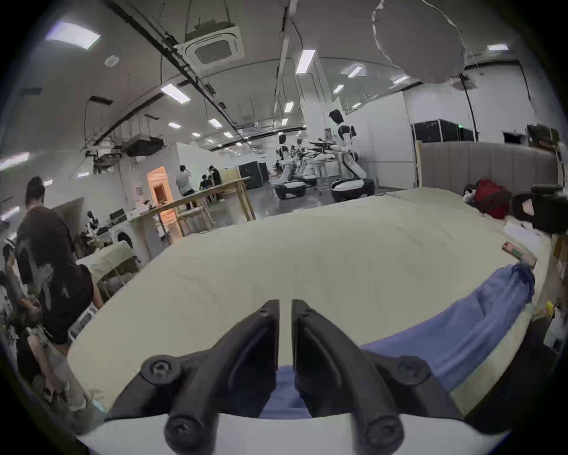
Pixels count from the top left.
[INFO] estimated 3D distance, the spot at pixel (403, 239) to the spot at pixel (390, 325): 36 centimetres.
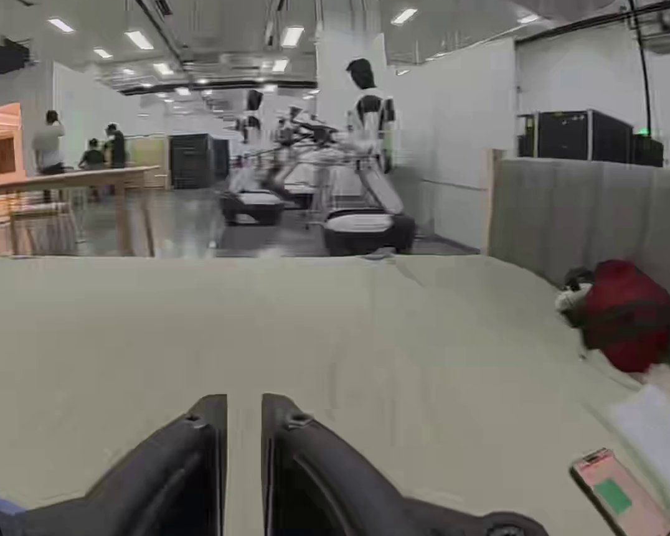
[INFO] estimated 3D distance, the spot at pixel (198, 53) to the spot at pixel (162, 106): 171 centimetres.
